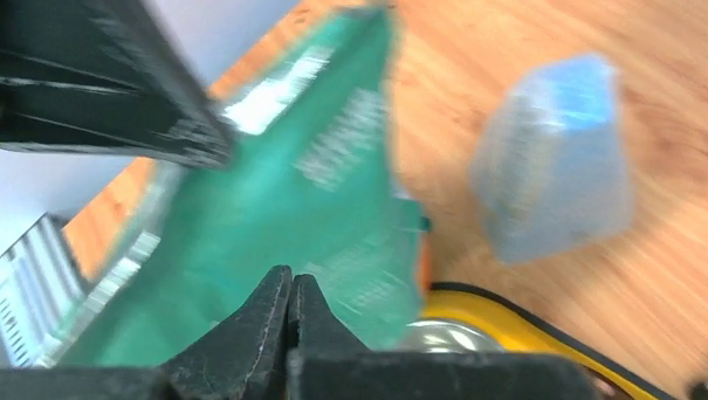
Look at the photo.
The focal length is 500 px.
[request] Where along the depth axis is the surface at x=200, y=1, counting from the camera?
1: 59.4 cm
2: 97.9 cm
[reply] 1
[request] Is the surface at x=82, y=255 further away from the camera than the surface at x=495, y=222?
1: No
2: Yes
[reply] 2
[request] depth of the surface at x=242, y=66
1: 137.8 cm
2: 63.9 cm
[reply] 2
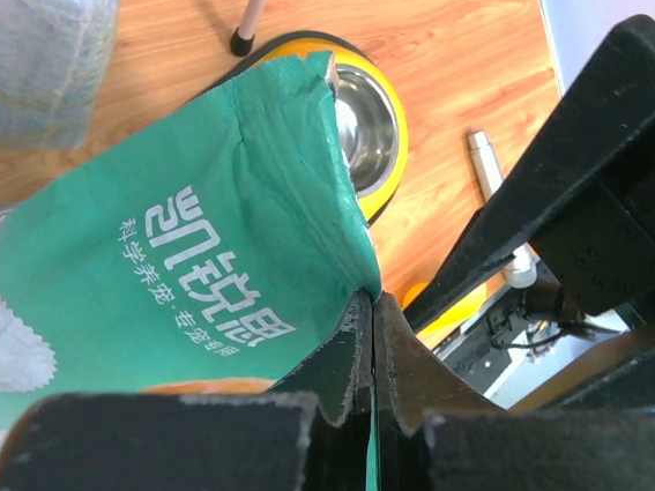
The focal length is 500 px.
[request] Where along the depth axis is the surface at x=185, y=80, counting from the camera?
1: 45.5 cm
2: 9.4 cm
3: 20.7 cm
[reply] 1
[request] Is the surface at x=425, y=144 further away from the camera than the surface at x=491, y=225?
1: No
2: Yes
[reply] 2
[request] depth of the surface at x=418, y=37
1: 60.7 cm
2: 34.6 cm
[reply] 1
